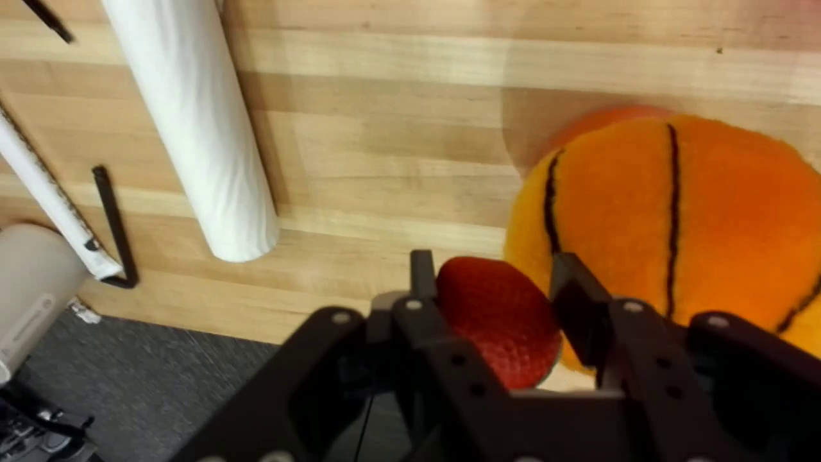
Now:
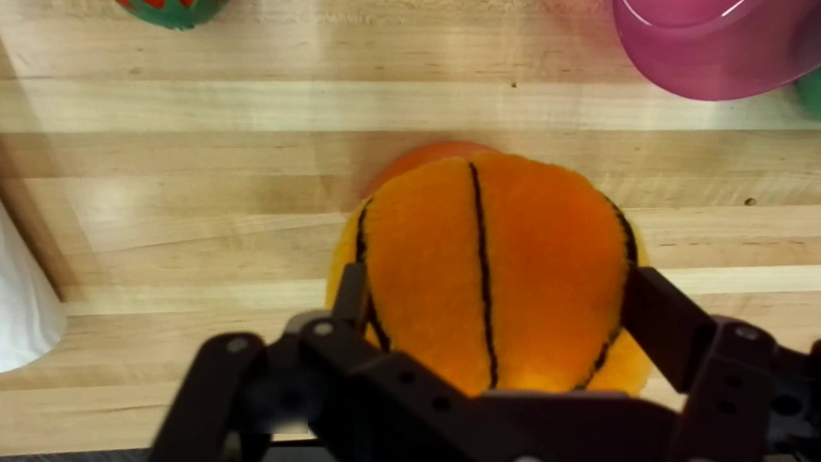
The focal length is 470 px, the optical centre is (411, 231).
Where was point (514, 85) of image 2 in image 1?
[720, 50]
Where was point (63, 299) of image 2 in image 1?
[278, 214]
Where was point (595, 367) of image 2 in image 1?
[773, 326]
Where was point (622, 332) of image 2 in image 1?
[810, 299]
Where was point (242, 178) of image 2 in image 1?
[433, 125]
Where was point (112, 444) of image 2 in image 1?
hidden
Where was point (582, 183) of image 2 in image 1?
[788, 151]
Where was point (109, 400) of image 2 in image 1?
[293, 303]
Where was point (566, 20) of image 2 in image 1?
out of view
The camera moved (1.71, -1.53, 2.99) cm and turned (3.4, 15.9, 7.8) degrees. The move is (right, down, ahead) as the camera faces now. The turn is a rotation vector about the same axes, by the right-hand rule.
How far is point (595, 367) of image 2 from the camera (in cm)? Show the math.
In image 1: (773, 326)
Lens distortion: small
Corrected for the turn = (773, 326) rotated by (-3.4, -15.9, -7.8) degrees = (610, 304)
Shift in y = 304 − 367 = -63 px
Pixels from centre = 304 − 231 = 73 px
Depth = (focal length × move down − pixels from centre × move ahead) / shift = (470 × (-1.53) − 73 × 2.99) / (-63) = (-719.1 − 218.27) / (-63) = -937.37 / (-63) = 14.9 cm
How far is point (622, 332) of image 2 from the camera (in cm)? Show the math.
In image 1: (810, 299)
Lens distortion: small
Corrected for the turn = (810, 299) rotated by (-3.4, -15.9, -7.8) degrees = (632, 276)
Shift in y = 276 − 332 = -56 px
Pixels from centre = 276 − 231 = 45 px
Depth = (focal length × move down − pixels from centre × move ahead) / shift = (470 × (-1.53) − 45 × 2.99) / (-56) = (-719.1 − 134.55) / (-56) = -853.65 / (-56) = 15.2 cm
